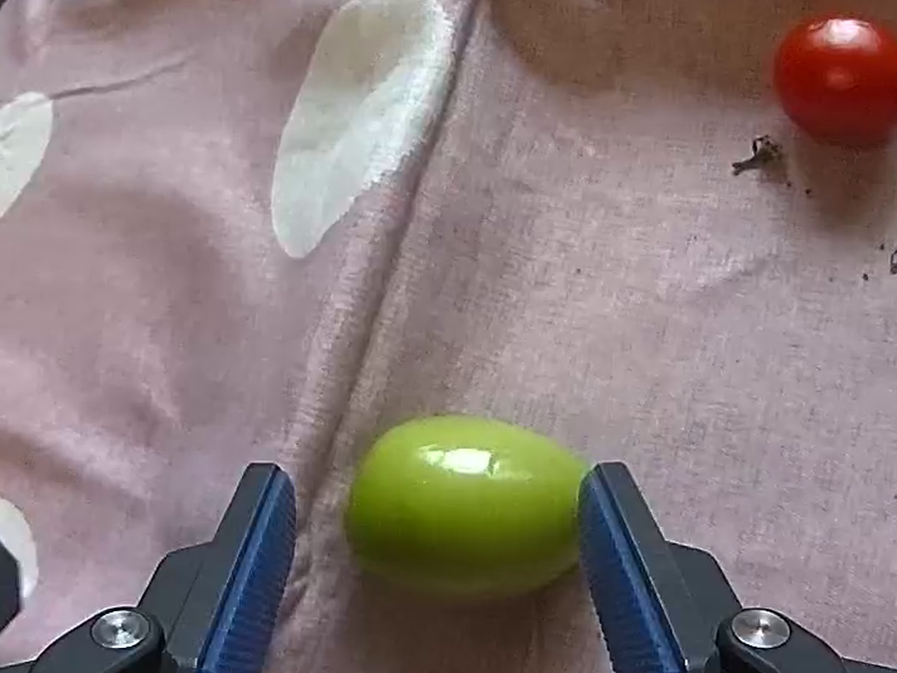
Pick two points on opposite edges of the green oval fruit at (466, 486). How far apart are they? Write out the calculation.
Physical span ≈ 3.1 cm
Edge pixels: (453, 598), (475, 417)
Span in the image = √((475 − 453)² + (598 − 417)²) = 182 px
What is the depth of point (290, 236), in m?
0.18
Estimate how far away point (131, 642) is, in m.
0.07
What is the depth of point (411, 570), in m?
0.12
